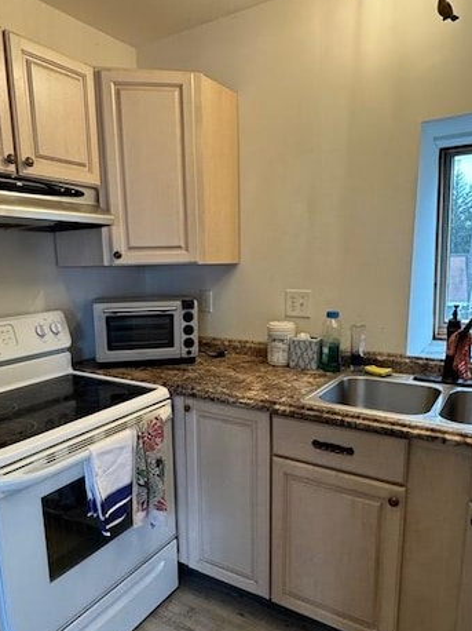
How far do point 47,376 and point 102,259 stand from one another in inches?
21.9

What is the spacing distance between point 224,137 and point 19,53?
0.90m

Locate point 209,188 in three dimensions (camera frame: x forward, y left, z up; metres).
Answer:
(2.19, 0.12, 0.55)

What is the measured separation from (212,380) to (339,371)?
0.55 metres

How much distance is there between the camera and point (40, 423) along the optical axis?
1.50 meters

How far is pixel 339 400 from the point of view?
194 centimetres

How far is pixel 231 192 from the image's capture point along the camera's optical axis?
235 cm

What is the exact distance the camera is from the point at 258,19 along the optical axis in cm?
227

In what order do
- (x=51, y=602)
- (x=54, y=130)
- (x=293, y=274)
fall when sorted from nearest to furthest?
(x=51, y=602) < (x=54, y=130) < (x=293, y=274)

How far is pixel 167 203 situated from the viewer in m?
2.12

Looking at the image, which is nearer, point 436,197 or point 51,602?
point 51,602

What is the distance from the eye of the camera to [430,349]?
2.10 metres

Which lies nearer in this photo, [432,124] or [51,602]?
[51,602]

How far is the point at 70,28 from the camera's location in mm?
2282

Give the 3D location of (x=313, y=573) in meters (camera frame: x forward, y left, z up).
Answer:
(1.67, -0.27, -0.93)

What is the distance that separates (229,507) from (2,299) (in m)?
1.26

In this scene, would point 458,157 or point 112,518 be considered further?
point 458,157

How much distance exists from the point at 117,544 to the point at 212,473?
0.44m

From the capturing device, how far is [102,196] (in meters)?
2.04

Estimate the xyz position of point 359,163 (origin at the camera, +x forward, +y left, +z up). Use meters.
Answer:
(2.09, -0.50, 0.61)

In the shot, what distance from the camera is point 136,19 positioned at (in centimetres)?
235

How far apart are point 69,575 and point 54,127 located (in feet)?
5.11

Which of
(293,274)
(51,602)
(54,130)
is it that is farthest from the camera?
(293,274)
